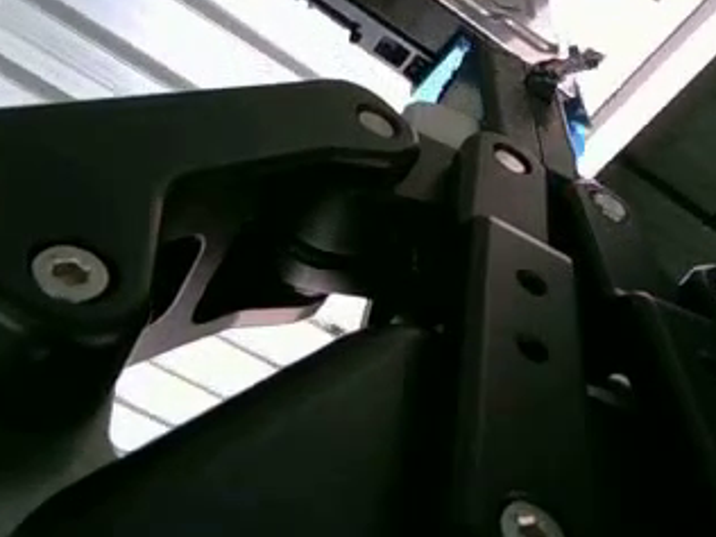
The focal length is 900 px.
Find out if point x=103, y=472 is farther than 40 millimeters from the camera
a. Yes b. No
a. Yes
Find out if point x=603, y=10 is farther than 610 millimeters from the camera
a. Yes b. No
b. No
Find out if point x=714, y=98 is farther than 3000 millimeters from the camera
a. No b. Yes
a. No
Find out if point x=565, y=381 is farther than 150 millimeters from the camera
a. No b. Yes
a. No
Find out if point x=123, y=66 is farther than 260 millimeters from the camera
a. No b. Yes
b. Yes
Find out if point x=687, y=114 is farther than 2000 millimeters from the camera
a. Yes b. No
b. No
